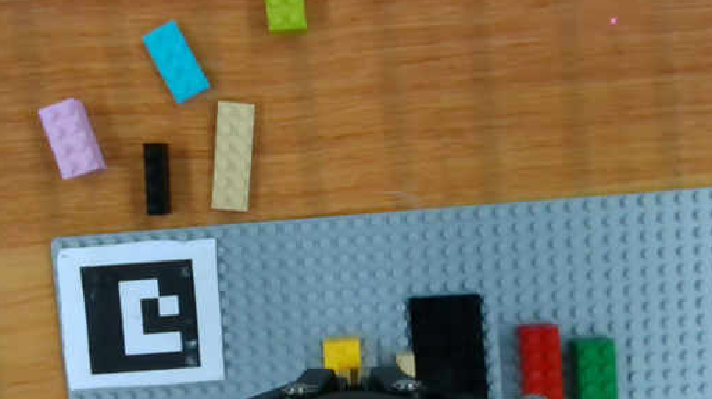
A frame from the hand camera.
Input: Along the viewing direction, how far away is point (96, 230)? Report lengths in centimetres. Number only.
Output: 28.9
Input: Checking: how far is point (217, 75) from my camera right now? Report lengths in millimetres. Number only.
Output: 284
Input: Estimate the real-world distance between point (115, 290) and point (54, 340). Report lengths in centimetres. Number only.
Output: 3.8
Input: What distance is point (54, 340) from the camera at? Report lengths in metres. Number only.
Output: 0.292
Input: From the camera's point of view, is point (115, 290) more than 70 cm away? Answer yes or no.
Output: no
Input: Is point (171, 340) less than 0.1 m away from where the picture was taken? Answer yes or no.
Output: no
